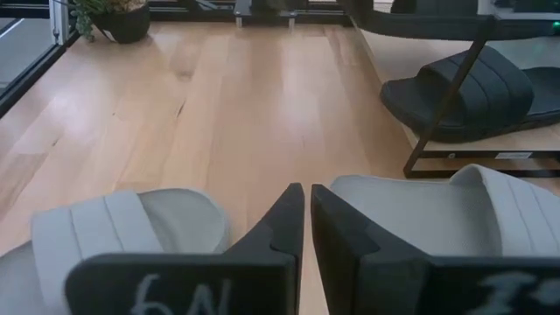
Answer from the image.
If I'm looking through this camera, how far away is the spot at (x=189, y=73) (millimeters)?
Approximately 448 mm.
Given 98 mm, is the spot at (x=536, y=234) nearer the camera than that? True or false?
false
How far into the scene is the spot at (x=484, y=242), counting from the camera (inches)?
Close to 9.0 in.
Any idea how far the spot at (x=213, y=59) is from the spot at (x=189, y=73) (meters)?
They're about 0.056 m apart.
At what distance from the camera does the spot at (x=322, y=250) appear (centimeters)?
Maybe 9.2 cm.
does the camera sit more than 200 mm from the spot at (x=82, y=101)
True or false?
true
